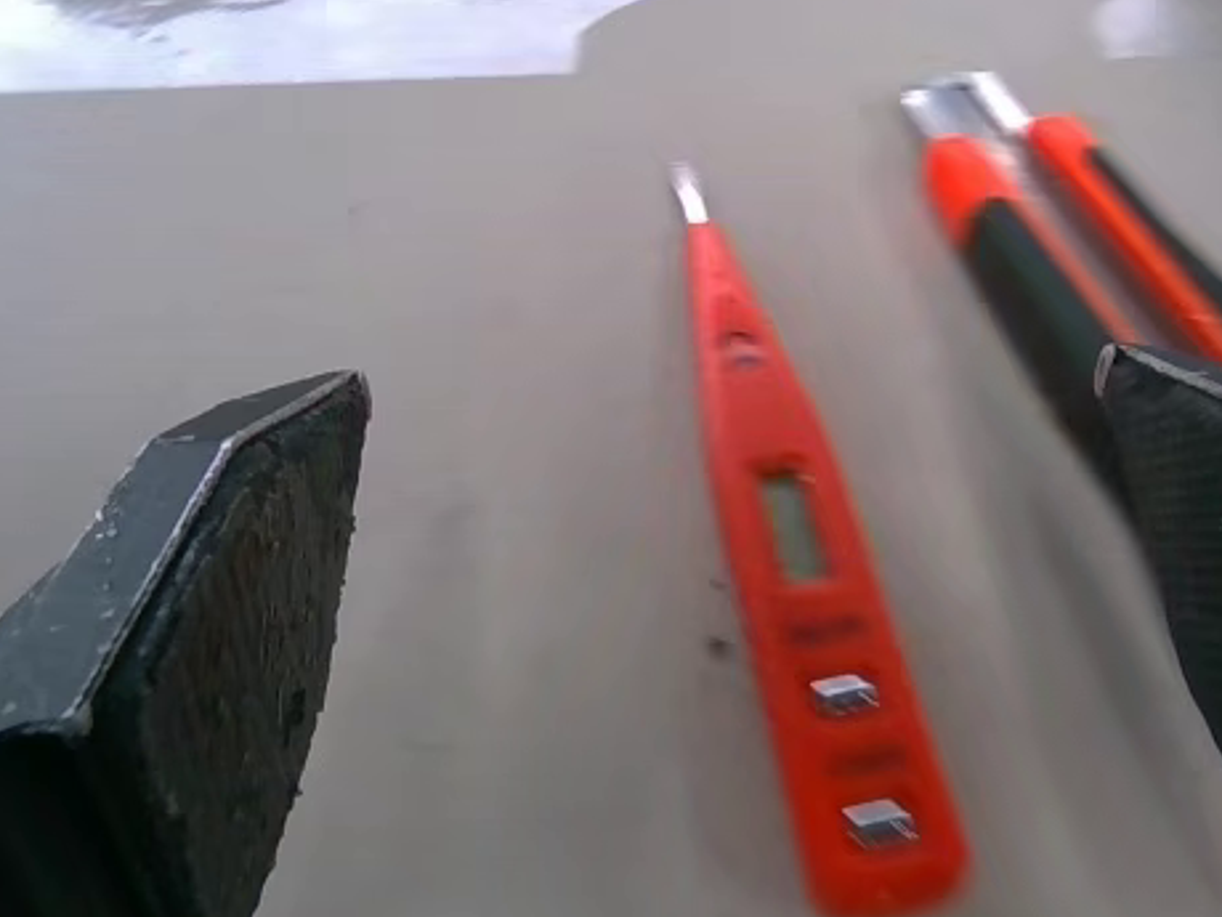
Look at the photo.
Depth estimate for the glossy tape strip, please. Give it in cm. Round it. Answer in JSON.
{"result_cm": 21}
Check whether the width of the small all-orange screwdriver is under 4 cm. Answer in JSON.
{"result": true}
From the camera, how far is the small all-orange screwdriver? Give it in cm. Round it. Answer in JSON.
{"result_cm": 12}
